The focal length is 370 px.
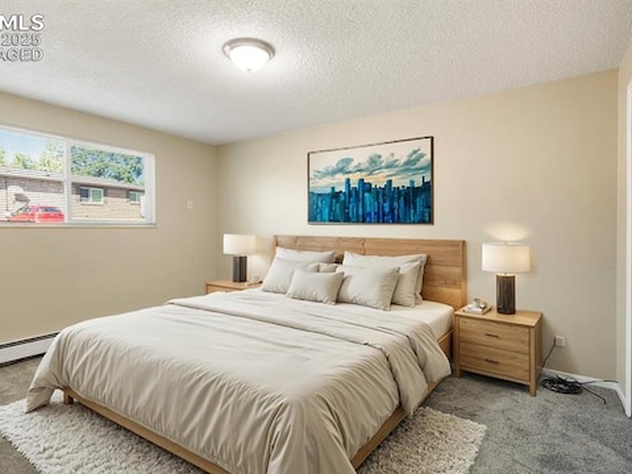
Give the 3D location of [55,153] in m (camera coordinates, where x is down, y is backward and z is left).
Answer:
(-0.85, -3.62, 2.64)

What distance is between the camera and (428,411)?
8.13 feet

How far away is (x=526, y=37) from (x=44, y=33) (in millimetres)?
2996

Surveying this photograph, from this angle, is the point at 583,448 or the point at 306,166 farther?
the point at 306,166

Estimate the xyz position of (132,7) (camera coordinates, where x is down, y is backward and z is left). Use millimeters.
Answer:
(-1252, -1963, 1003)

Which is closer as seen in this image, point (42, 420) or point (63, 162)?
point (42, 420)

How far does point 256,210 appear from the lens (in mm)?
4860

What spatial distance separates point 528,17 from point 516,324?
2.01m

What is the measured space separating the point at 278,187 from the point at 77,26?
276 cm

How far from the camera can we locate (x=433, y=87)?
317 centimetres

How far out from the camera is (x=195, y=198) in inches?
194

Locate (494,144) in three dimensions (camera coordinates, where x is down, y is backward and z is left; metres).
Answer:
(-0.82, -3.31, -1.56)

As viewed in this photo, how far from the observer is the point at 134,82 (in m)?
2.95

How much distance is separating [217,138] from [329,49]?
9.03 ft

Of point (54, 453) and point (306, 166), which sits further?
point (306, 166)

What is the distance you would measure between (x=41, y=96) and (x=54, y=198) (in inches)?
38.2

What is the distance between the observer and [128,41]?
231 cm

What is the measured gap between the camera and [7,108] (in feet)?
10.4

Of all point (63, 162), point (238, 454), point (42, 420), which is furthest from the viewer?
point (63, 162)

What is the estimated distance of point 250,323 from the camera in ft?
8.22

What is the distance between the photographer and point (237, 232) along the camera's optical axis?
5.07 metres

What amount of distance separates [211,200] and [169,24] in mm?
3179

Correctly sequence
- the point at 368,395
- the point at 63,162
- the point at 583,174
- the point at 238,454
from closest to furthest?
the point at 238,454 < the point at 368,395 < the point at 583,174 < the point at 63,162
